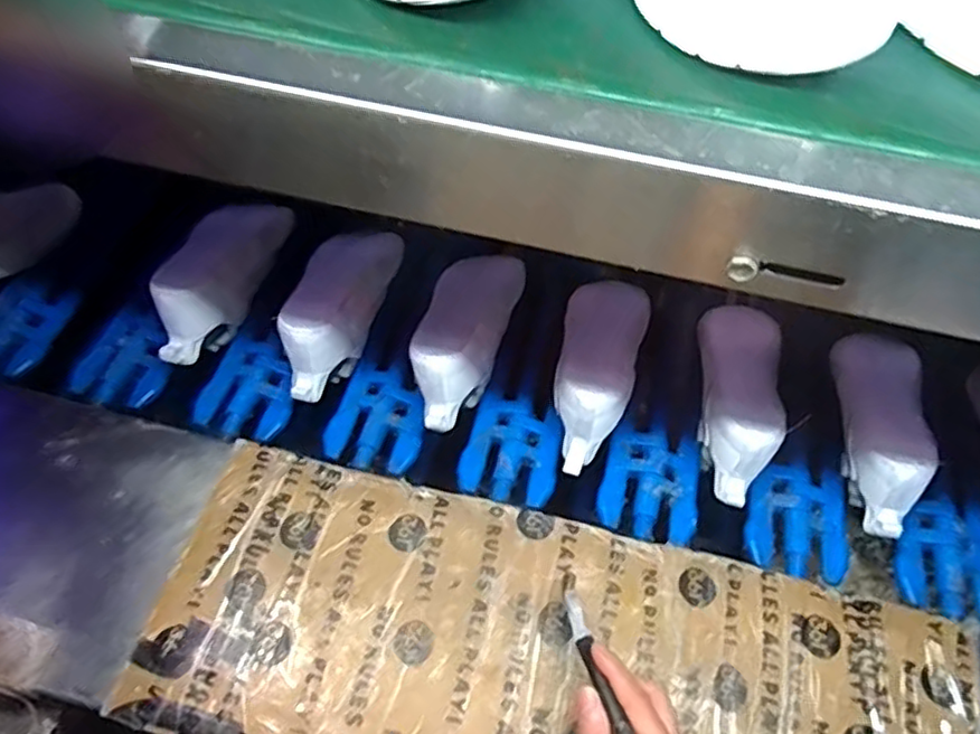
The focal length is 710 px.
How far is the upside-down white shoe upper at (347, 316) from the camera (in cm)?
74.5
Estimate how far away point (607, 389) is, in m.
0.68
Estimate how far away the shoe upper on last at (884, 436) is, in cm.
68.4
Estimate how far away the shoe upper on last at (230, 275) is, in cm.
76.3
